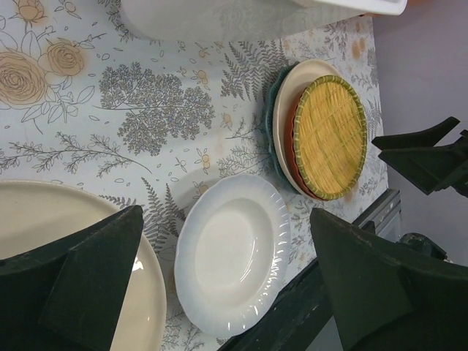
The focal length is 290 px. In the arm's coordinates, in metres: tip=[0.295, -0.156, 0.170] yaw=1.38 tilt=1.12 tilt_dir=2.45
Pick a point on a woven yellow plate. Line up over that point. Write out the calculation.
Woven yellow plate: at (330, 124)
Spot straight below the gripper: (109, 201)
Offset right in the picture ≈ 0.303 m
Offset up in the picture ≈ 0.107 m
Picture right, in the arm's axes = (cos(yaw), sin(yaw)) = (cos(1.38), sin(1.38)) = (0.190, 0.982)
Picture up, in the arm's axes = (-sin(yaw), cos(yaw)) = (-0.982, 0.190)
Move = offset right × picture right + offset up × picture up = 0.303 × (0.190, 0.982) + 0.107 × (-0.982, 0.190) = (-0.048, 0.318) m
Goal = tip + move = (0.295, -0.156) + (-0.048, 0.318) = (0.247, 0.162) m
Length of the move = √((-0.048)² + 0.318²) = 0.322 m
Lined up before moving (within 0.02 m)? 0.322 ≥ 0.02, so no
